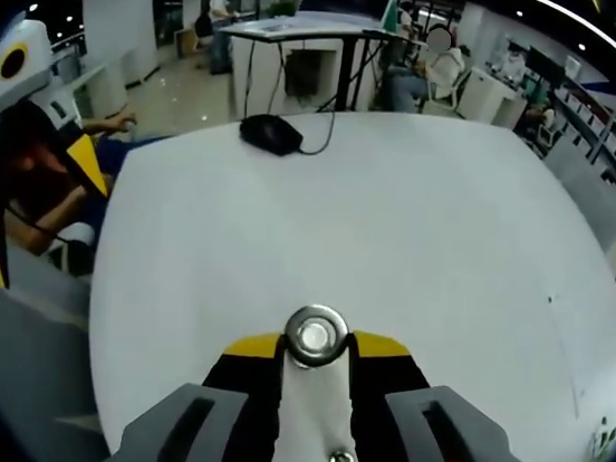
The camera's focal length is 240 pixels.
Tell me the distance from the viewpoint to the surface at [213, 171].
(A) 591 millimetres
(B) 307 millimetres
B
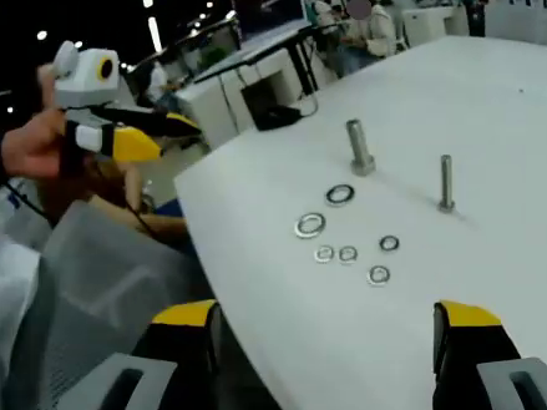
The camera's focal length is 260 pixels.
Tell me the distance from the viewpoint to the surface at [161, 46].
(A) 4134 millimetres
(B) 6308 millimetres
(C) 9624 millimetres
A
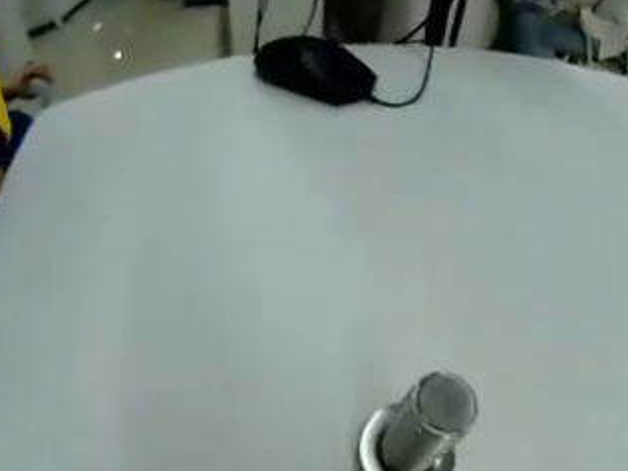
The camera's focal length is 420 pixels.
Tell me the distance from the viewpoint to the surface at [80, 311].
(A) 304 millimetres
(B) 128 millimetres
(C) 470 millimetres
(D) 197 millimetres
D
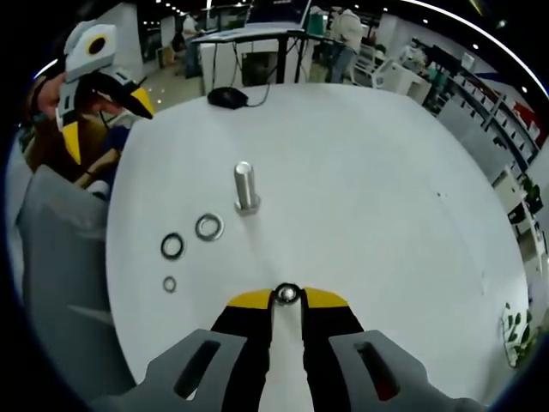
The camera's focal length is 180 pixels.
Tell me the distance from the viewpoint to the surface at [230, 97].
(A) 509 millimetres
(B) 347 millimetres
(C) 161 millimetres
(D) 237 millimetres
B
